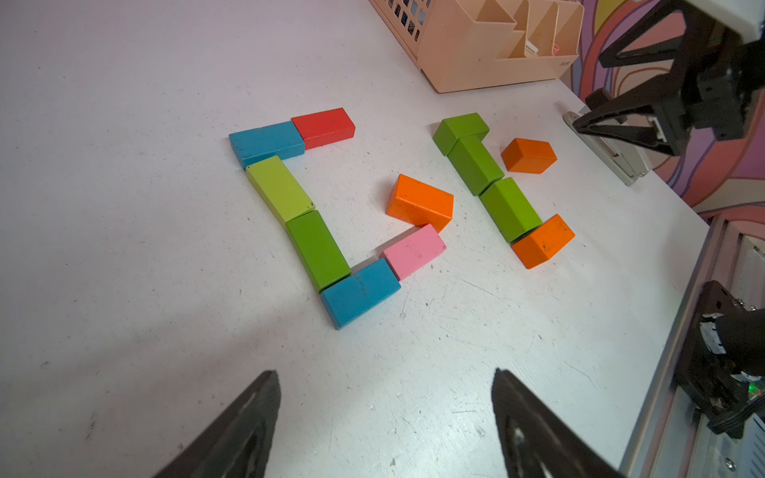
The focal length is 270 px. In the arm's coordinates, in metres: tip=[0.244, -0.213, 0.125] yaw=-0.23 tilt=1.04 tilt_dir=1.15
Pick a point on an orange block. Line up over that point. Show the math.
Orange block: at (420, 204)
Spot straight below the gripper: (335, 395)
Gap right in the image ≈ 0.063 m
Gap up in the image ≈ 0.145 m
Image right, in the arm's axes = (cos(yaw), sin(yaw)) = (cos(-0.23), sin(-0.23)) = (0.974, -0.228)
Image up, in the arm's axes = (-sin(yaw), cos(yaw)) = (0.228, 0.974)
Move = gap right · image right + gap up · image up = 0.063 · (0.974, -0.228) + 0.145 · (0.228, 0.974) = (0.094, 0.127) m
New position = tip + move = (0.244, -0.213) + (0.094, 0.127) = (0.338, -0.086) m
Distance to move = √(0.094² + 0.127²) = 0.158 m
Lined up before the move (within 0.02 m)? 0.158 ≥ 0.02, so no
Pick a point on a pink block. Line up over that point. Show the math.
Pink block: at (423, 246)
Spot straight below the gripper: (335, 395)
Gap right in the image ≈ 0.069 m
Gap up in the image ≈ 0.113 m
Image right, in the arm's axes = (cos(yaw), sin(yaw)) = (cos(-0.23), sin(-0.23)) = (0.974, -0.228)
Image up, in the arm's axes = (-sin(yaw), cos(yaw)) = (0.228, 0.974)
Move = gap right · image right + gap up · image up = 0.069 · (0.974, -0.228) + 0.113 · (0.228, 0.974) = (0.093, 0.094) m
New position = tip + move = (0.244, -0.213) + (0.093, 0.094) = (0.337, -0.119) m
Distance to move = √(0.093² + 0.094²) = 0.132 m
Lined up before the move (within 0.02 m)? 0.132 ≥ 0.02, so no
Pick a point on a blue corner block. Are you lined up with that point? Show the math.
Blue corner block: at (373, 284)
Spot straight below the gripper: (335, 395)
Gap right in the image ≈ 0.022 m
Gap up in the image ≈ 0.073 m
Image right, in the arm's axes = (cos(yaw), sin(yaw)) = (cos(-0.23), sin(-0.23)) = (0.974, -0.228)
Image up, in the arm's axes = (-sin(yaw), cos(yaw)) = (0.228, 0.974)
Move = gap right · image right + gap up · image up = 0.022 · (0.974, -0.228) + 0.073 · (0.228, 0.974) = (0.038, 0.066) m
New position = tip + move = (0.244, -0.213) + (0.038, 0.066) = (0.282, -0.147) m
Distance to move = √(0.038² + 0.066²) = 0.076 m
Lined up (within 0.02 m)? 0.076 ≥ 0.02, so no
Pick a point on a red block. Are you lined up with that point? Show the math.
Red block: at (328, 126)
Spot straight below the gripper: (335, 395)
Gap right in the image ≈ -0.030 m
Gap up in the image ≈ 0.226 m
Image right, in the arm's axes = (cos(yaw), sin(yaw)) = (cos(-0.23), sin(-0.23)) = (0.974, -0.228)
Image up, in the arm's axes = (-sin(yaw), cos(yaw)) = (0.228, 0.974)
Move = gap right · image right + gap up · image up = -0.030 · (0.974, -0.228) + 0.226 · (0.228, 0.974) = (0.022, 0.227) m
New position = tip + move = (0.244, -0.213) + (0.022, 0.227) = (0.266, 0.014) m
Distance to move = √(0.022² + 0.227²) = 0.228 m
Lined up (within 0.02 m)? 0.228 ≥ 0.02, so no
